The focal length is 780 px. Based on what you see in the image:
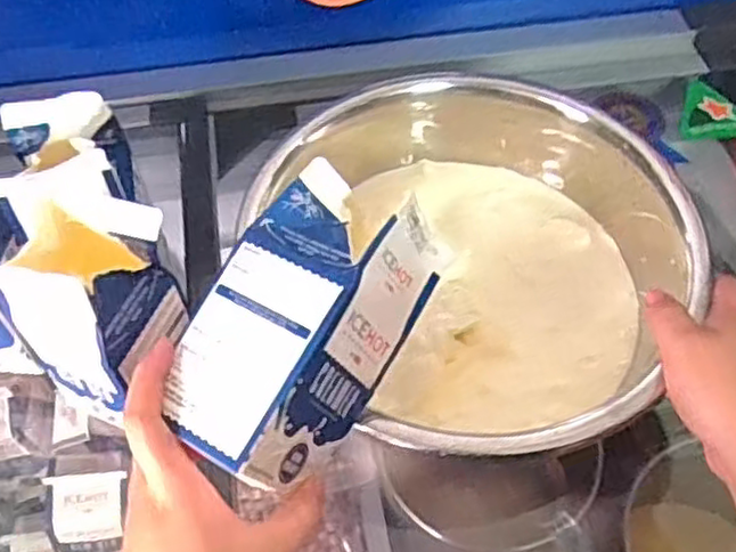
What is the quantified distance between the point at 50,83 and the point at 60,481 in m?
0.412

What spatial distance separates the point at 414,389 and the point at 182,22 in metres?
0.503

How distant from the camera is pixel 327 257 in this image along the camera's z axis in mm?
383

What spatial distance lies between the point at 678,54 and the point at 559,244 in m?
0.306

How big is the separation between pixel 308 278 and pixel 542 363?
21.1 cm

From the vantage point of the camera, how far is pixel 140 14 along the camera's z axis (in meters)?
0.806

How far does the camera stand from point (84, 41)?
810 millimetres

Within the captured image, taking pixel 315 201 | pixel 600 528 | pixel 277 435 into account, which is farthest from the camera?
pixel 600 528

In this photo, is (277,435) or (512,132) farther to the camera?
(512,132)

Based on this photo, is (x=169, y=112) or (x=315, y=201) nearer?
(x=315, y=201)

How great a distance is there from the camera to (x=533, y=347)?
52.3cm

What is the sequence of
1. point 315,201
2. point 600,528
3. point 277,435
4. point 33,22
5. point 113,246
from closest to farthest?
point 277,435
point 315,201
point 113,246
point 600,528
point 33,22

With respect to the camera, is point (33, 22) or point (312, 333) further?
point (33, 22)

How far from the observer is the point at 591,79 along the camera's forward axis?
0.791 metres

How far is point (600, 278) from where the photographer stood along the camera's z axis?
55.2 centimetres

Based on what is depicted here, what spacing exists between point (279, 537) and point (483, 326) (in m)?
0.219

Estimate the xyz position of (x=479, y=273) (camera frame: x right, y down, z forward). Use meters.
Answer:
(0.078, -0.002, 0.550)

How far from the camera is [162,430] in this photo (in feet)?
1.179

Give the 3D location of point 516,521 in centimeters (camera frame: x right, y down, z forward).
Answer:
(12.8, 21.1, 67.0)

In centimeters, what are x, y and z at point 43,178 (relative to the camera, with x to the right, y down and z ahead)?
(-19.3, -5.8, 46.5)

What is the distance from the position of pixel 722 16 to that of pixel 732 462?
49.5cm

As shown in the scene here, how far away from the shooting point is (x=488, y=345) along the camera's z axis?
519 mm

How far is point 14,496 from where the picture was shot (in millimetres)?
826
